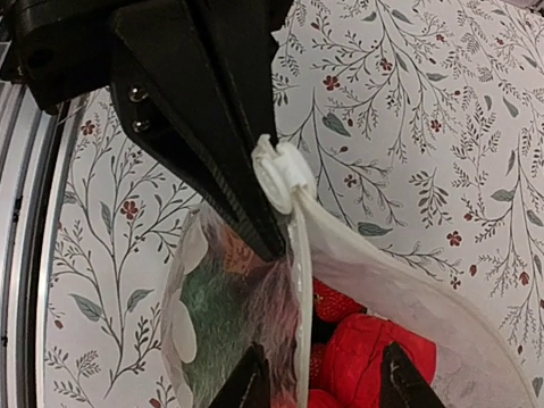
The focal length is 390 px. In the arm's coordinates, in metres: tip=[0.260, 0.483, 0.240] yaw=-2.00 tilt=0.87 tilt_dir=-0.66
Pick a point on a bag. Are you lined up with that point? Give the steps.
Bag: pixel (229, 301)
Where the gripper would land, going straight down: (253, 327)
Offset right in the image ≈ -0.024 m
Offset up in the image ≈ 0.016 m
Image right, in the arm's axes = (cos(yaw), sin(yaw)) = (cos(-2.00), sin(-2.00)) = (-0.416, -0.909)
Image up, in the arm's axes = (-sin(yaw), cos(yaw)) = (0.909, -0.416)
Move = offset right · image right + offset up · image up = -0.024 · (-0.416, -0.909) + 0.016 · (0.909, -0.416) = (0.025, 0.015) m
Target = tip + move = (0.260, 0.483) + (0.025, 0.015) = (0.285, 0.498) m
Length of the move = √(0.025² + 0.015²) = 0.029 m
Lined up (within 0.02 m)? 0.029 ≥ 0.02, so no
